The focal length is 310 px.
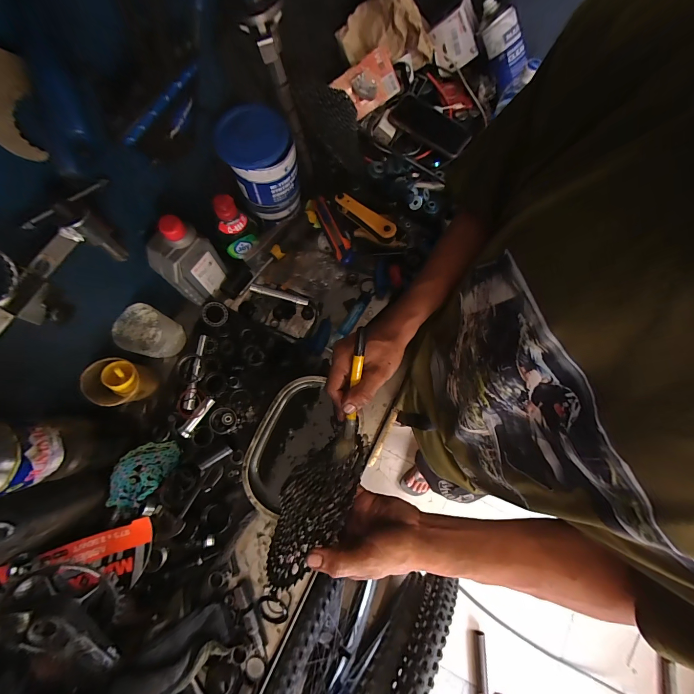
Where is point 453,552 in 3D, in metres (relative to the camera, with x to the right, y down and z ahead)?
(0.110, 0.213, 0.319)

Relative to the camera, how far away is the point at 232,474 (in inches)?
19.55

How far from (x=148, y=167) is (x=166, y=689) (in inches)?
25.25

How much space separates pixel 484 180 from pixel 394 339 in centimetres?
19.6

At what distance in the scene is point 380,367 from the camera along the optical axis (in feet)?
1.21

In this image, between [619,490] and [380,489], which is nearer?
[619,490]

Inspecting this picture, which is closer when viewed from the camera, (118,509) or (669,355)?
(669,355)

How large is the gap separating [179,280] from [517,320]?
16.98 inches

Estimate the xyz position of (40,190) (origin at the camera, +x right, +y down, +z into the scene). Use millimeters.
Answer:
(-283, -145, 286)

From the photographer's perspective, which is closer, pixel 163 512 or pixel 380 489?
pixel 163 512

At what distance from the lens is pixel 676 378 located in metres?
0.15

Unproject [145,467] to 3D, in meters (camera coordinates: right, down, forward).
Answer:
(-0.309, 0.185, 0.475)

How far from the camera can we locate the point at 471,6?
56.1 cm

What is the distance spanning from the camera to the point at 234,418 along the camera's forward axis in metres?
0.51

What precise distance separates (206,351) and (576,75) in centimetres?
54.5

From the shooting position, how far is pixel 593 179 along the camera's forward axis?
174mm

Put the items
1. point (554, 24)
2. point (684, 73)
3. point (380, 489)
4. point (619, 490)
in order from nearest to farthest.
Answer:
point (684, 73) → point (619, 490) → point (554, 24) → point (380, 489)

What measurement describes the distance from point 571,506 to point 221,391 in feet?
1.54

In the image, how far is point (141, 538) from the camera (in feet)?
1.45

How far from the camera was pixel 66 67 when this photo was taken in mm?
261

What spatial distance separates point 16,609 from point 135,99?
0.61m

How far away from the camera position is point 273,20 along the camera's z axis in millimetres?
352

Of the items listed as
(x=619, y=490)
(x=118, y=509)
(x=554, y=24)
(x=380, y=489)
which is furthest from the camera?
(x=380, y=489)
